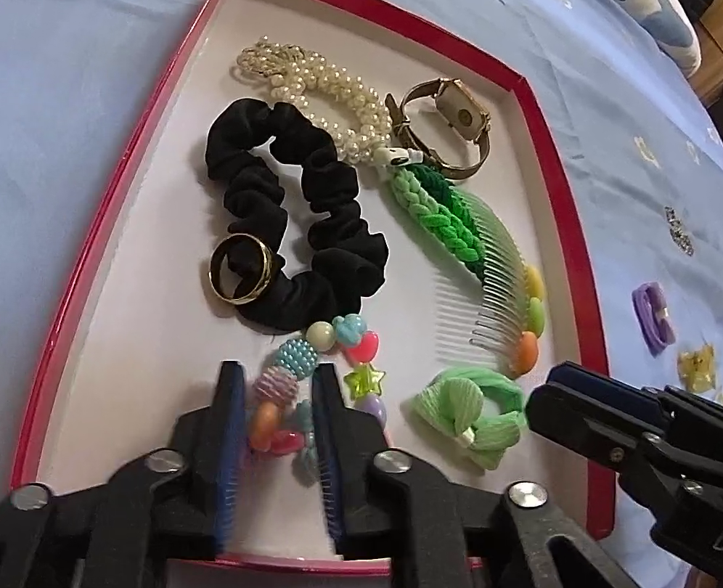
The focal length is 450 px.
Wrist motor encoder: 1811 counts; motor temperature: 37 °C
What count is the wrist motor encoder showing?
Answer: 1811 counts
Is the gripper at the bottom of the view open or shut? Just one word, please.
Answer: Open
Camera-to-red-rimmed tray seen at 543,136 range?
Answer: 10.1 inches.
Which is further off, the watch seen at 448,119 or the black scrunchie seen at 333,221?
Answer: The watch.
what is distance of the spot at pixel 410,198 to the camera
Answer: 7.5 inches.
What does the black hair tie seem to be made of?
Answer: It seems to be made of soft, gathered fabric.
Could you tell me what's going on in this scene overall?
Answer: A shallow tray holding hair accessories and jewellery sits on light blue fabric, with a few more small accessories lying outside it. Dark gripper jaws reach in from the bottom and right of the view.
